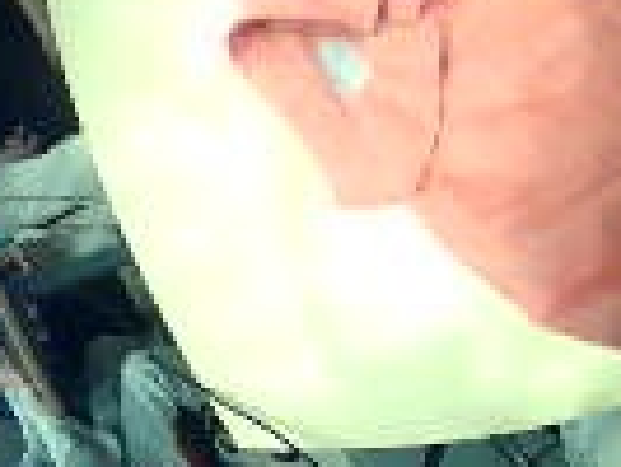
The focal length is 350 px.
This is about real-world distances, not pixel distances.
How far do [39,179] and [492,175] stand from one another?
2.807 m

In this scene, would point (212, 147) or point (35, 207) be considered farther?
point (35, 207)

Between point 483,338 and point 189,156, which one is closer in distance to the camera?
point 483,338

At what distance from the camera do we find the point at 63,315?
1523mm

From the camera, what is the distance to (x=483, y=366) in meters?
0.229

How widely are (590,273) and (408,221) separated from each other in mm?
123

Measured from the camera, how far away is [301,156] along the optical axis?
0.262 metres

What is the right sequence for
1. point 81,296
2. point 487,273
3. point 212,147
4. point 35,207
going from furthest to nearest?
point 35,207
point 81,296
point 212,147
point 487,273

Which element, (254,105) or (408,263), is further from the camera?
(254,105)

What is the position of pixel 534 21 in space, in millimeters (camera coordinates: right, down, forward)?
(129, -126, 163)

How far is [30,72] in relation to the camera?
0.708 m

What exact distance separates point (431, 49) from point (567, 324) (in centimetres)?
19.2

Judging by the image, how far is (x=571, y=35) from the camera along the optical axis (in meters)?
0.155

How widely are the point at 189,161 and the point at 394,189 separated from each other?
0.649 feet

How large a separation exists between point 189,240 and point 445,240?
0.249 m

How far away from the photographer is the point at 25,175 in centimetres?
222.8

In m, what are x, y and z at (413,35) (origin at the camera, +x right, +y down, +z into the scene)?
(0.064, -0.126, 0.199)

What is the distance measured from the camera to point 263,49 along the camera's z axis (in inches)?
9.55

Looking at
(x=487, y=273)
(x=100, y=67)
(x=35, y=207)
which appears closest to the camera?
(x=487, y=273)

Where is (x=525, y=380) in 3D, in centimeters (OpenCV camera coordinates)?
(15.6, 10.5, 21.4)

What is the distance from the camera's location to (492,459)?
0.394m

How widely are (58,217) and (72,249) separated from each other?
86.2 centimetres

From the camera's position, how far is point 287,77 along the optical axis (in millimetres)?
245
